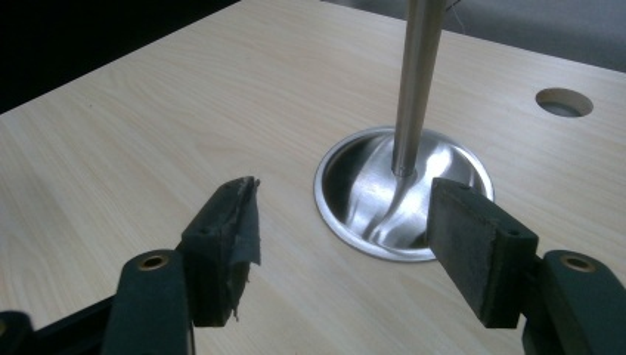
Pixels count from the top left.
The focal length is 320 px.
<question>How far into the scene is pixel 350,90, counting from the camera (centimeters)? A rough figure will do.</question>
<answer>~36 cm</answer>
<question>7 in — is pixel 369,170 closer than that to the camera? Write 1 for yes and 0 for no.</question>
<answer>0</answer>
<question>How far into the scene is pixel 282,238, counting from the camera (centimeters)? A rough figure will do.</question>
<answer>~25 cm</answer>
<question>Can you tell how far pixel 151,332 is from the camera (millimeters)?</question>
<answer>~48 mm</answer>
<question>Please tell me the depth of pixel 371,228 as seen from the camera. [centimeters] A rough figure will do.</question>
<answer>~24 cm</answer>
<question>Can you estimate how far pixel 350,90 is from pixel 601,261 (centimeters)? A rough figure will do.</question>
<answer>~26 cm</answer>
